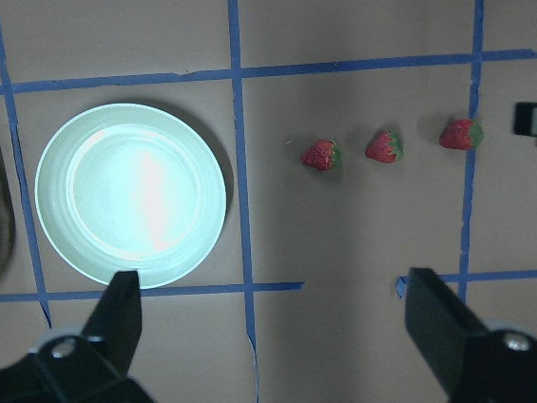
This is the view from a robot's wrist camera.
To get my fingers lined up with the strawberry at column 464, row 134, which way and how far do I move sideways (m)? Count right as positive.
0.197
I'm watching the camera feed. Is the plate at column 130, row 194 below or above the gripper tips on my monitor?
above
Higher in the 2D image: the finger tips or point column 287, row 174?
point column 287, row 174
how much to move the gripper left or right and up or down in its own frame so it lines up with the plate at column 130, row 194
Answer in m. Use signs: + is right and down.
-0.135, 0.048
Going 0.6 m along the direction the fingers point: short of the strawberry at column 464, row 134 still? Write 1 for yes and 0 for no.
0
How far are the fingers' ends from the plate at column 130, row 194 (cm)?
33.8
